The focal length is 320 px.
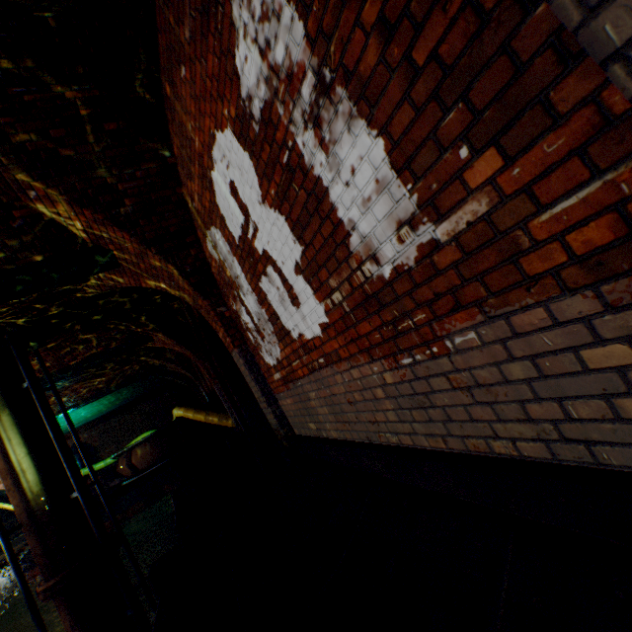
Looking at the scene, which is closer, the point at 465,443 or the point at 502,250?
the point at 502,250

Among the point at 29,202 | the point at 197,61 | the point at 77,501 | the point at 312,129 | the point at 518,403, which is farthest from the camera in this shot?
the point at 77,501

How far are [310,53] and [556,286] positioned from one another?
4.85 ft

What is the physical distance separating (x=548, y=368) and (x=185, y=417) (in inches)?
497

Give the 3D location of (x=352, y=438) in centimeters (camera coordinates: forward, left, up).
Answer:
(302, -34, -117)

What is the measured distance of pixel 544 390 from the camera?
123cm

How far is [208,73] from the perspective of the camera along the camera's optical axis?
93.2 inches

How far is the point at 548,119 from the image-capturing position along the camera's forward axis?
89cm

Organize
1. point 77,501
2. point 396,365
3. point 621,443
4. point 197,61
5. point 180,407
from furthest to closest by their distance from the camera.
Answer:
point 180,407
point 77,501
point 197,61
point 396,365
point 621,443

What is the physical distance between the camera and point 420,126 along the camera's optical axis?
1206mm

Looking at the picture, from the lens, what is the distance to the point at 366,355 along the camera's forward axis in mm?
2186

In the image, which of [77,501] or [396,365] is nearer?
[396,365]

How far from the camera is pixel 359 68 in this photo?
131 centimetres

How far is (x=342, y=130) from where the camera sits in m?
1.53

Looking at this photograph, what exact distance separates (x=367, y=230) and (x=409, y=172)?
395 millimetres

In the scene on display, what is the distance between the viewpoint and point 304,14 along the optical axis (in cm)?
143

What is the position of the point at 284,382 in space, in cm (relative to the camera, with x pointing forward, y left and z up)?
(406, 40, -86)

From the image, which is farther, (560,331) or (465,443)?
(465,443)

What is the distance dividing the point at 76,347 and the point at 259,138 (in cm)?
797

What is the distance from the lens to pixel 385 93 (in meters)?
1.26

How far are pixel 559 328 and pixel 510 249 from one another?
321 mm

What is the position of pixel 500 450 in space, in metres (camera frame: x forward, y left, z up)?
(1.55, -0.90, -0.66)

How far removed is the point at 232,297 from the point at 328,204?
114 inches
